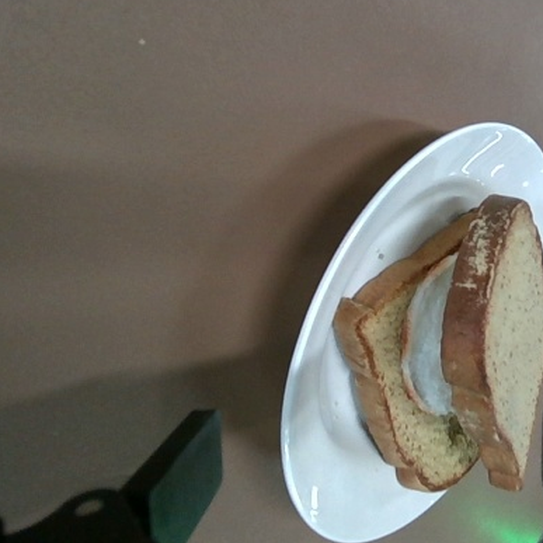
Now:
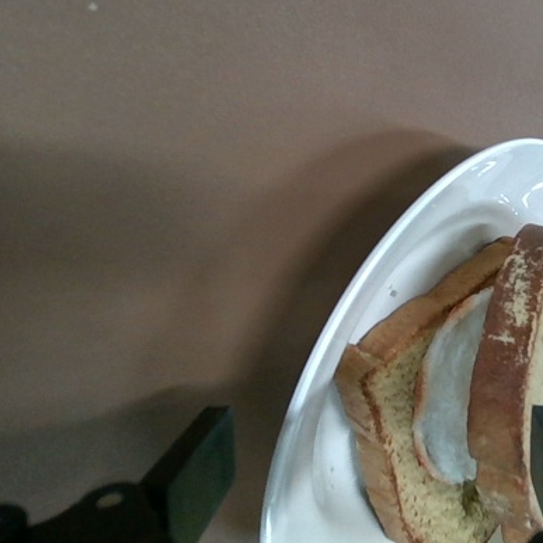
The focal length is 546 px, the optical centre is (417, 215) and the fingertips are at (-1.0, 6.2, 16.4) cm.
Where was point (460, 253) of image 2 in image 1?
[438, 222]
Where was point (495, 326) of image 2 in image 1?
[461, 276]
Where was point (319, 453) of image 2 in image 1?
[325, 390]
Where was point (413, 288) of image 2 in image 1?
[397, 252]
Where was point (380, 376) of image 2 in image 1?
[371, 322]
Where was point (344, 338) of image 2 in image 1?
[338, 292]
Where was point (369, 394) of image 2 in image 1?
[363, 337]
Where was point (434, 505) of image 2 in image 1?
[423, 434]
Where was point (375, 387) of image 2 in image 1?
[367, 331]
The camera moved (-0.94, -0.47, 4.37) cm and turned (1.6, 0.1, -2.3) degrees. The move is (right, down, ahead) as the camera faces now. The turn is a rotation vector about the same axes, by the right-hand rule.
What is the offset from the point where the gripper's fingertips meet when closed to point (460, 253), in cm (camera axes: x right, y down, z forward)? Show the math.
In image 1: (438, 222)
Lens distortion: small
With the camera's turn undone = (438, 222) rotated by (-1.6, -0.1, 2.3) degrees = (436, 238)
Shift in x = 436 - 460 = -24 px
Pixels from centre = 436 - 417 = 19 px
Depth = (focal length * move right - pixels from centre * move ahead) / shift = (546 * (-0.94) - 19 * 4.37) / (-24) = (-513.24 - 83.03) / (-24) = -596.27 / (-24) = 24.8 cm
Right of the camera = (x - centre x) * depth / focal length = (460 - 417) * 24.8 / 546 = 2.0 cm
Down from the camera = (y - centre y) * depth / focal length = (253 - 215) * 24.8 / 546 = 1.7 cm
Offset = (right, down, depth) - fingertips = (2.0, 1.7, 24.8) - (-1.0, 6.2, 16.4) = (3.0, -4.5, 8.4) cm
Between the fingers? no
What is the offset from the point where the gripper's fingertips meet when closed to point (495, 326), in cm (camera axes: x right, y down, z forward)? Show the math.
In image 1: (461, 276)
Lens distortion: small
With the camera's turn undone = (461, 276) rotated by (-1.6, -0.1, 2.3) degrees = (457, 293)
Shift in x = 457 - 495 = -38 px
Pixels from centre = 457 - 417 = 40 px
Depth = (focal length * move right - pixels from centre * move ahead) / shift = (546 * (-0.94) - 40 * 4.37) / (-38) = (-513.24 - 174.8) / (-38) = -688.04 / (-38) = 18.1 cm
Right of the camera = (x - centre x) * depth / focal length = (495 - 417) * 18.1 / 546 = 2.6 cm
Down from the camera = (y - centre y) * depth / focal length = (326 - 215) * 18.1 / 546 = 3.7 cm
Offset = (right, down, depth) - fingertips = (2.6, 3.7, 18.1) - (-1.0, 6.2, 16.4) = (3.6, -2.5, 1.7) cm
Between the fingers? no
